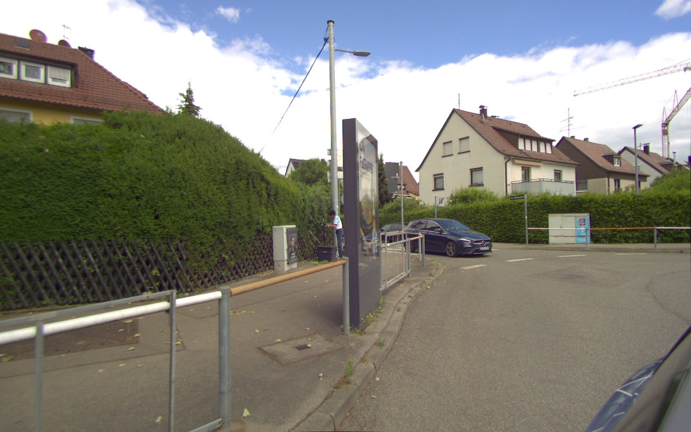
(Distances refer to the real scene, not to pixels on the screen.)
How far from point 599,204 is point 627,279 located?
13125 mm

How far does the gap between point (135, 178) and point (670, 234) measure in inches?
950

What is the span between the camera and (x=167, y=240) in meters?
5.84

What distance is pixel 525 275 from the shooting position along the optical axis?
29.6 ft

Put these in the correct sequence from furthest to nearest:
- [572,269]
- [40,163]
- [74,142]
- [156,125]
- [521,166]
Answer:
1. [521,166]
2. [572,269]
3. [156,125]
4. [74,142]
5. [40,163]

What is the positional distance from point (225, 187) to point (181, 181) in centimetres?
94

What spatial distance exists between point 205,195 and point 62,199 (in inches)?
77.2

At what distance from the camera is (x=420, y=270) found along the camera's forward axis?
927cm

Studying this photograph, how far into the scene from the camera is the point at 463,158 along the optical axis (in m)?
31.3

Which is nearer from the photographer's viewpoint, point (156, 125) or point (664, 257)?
point (156, 125)

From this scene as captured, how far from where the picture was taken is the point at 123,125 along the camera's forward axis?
6014mm

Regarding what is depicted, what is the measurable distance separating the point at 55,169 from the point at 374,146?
4.65m

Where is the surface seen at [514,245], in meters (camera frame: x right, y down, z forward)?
(9.00, 1.69, 18.55)

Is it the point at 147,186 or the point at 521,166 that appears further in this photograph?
the point at 521,166

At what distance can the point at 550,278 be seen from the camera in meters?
8.53

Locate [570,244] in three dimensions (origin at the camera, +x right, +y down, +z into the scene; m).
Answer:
(11.22, 1.56, 17.48)

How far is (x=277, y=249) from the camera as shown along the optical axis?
914cm

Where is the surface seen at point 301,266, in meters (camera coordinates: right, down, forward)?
(-1.05, 1.40, 9.55)

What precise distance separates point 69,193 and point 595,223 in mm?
22951

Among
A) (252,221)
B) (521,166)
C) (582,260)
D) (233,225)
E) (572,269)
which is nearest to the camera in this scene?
(233,225)

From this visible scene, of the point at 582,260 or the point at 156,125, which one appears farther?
the point at 582,260

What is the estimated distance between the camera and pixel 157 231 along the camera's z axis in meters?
5.73

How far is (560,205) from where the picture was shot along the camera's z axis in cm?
2004
